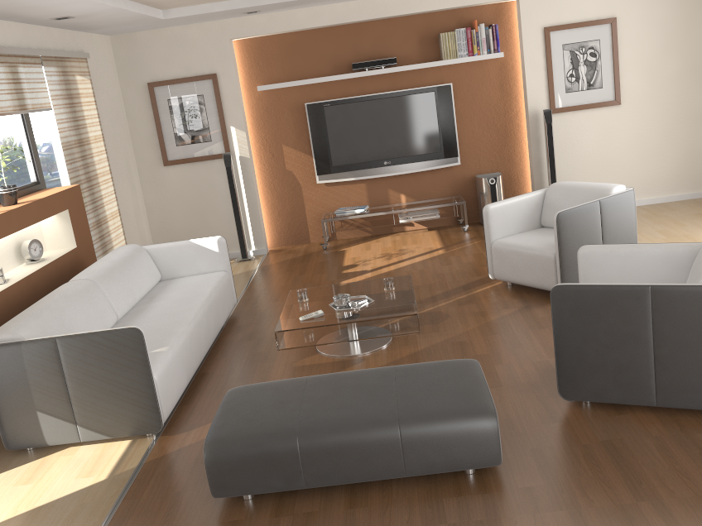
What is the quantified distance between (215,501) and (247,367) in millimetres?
1596

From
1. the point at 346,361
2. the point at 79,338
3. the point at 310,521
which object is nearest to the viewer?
the point at 310,521

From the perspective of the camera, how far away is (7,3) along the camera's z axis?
15.5 ft

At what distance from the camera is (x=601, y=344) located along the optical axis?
11.5 feet

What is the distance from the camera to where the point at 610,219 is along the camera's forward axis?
539 cm

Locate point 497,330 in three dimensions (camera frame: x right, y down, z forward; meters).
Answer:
(0.98, 0.45, 4.89)

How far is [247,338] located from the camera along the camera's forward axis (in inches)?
214

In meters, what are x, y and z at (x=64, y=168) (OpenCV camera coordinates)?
(-2.62, -0.87, 6.74)

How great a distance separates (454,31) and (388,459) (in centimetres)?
574

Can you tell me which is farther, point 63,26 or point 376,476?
point 63,26

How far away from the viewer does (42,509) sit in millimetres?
3485

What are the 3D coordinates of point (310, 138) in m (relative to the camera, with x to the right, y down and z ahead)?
(-0.44, -1.36, 7.99)

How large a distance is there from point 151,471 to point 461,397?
1616 mm

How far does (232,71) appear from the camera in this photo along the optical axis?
7.68 meters

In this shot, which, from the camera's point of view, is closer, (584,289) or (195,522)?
(195,522)

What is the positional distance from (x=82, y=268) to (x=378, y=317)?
2.82 meters

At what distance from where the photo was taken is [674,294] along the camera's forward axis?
3296 mm

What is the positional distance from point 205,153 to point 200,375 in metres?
3.63

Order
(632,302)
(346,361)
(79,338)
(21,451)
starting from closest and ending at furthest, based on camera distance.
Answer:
(632,302), (79,338), (21,451), (346,361)

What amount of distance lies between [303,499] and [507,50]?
5.92 metres

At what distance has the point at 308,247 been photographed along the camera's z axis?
8149 mm

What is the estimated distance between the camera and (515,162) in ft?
26.5

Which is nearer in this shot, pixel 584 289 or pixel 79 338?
pixel 584 289
